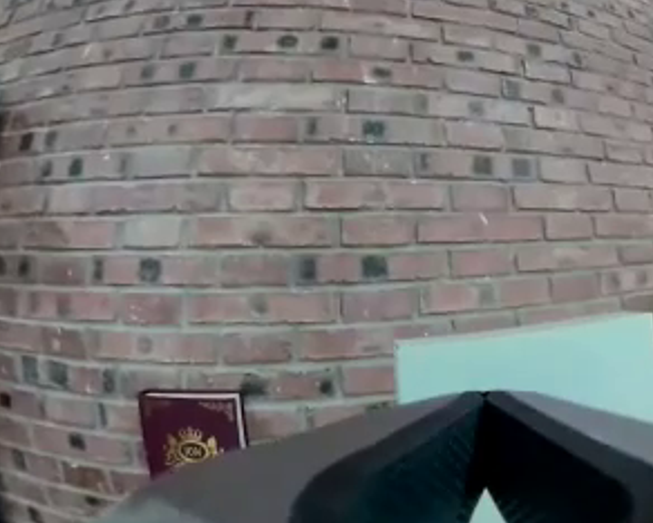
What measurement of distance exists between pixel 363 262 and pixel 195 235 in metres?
0.268

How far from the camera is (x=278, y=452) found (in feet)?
0.258

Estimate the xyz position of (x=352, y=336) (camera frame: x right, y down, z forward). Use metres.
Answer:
(0.036, 0.115, 0.533)

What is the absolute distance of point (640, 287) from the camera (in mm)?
478

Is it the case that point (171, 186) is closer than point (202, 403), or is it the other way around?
point (202, 403)

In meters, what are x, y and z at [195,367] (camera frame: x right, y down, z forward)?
(-0.207, 0.162, 0.553)

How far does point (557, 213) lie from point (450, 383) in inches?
18.30

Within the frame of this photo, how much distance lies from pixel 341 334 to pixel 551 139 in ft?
1.730

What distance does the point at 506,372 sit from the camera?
8.84 inches

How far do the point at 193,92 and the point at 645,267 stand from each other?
3.081 feet

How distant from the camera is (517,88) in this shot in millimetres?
534

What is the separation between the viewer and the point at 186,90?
23.32 inches

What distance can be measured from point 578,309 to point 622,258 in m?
0.156

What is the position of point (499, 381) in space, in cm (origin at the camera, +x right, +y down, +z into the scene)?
(12.1, 9.4, 22.5)

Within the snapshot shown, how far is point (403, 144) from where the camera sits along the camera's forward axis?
0.548 meters

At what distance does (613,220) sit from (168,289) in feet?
2.660

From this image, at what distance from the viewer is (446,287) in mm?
523

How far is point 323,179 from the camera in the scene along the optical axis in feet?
1.820

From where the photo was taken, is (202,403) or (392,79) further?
(392,79)

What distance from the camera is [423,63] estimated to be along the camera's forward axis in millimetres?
556
